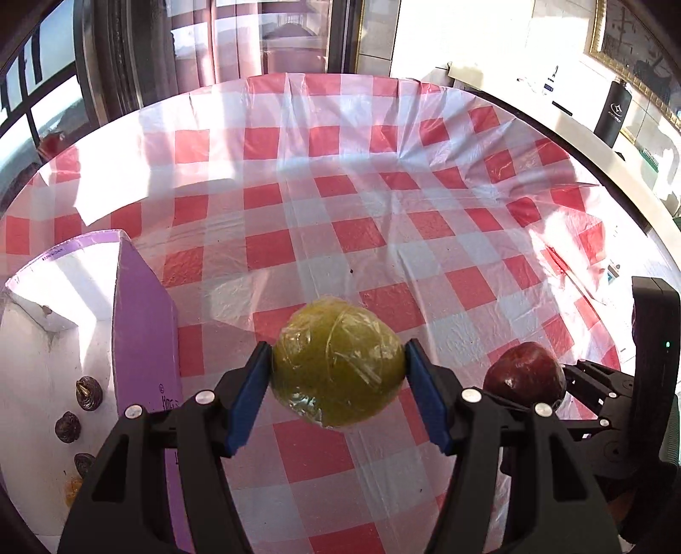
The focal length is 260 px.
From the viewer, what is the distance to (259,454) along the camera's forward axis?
0.178 metres

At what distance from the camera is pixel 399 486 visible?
168 mm

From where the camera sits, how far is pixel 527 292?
11.77 inches

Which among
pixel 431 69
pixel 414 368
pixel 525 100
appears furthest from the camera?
pixel 431 69

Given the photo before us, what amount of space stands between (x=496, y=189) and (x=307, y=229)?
0.359 m

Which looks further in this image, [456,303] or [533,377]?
[456,303]

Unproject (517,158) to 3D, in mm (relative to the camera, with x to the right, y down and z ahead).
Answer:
(316, -215, 349)

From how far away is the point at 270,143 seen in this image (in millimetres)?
365

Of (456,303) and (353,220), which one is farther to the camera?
(353,220)

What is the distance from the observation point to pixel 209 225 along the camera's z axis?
0.324 m

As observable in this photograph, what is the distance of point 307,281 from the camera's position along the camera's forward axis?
28.2 cm

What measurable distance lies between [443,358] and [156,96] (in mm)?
746

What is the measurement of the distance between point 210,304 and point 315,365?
203 mm

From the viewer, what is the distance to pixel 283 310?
260mm

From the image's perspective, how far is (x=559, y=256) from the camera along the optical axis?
33.2 cm

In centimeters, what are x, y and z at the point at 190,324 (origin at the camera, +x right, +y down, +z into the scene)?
(-15.6, 4.6, 24.0)

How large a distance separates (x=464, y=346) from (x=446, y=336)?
2.4cm

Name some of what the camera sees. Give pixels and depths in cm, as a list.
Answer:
- open purple box [145, 324]: 15.6 cm
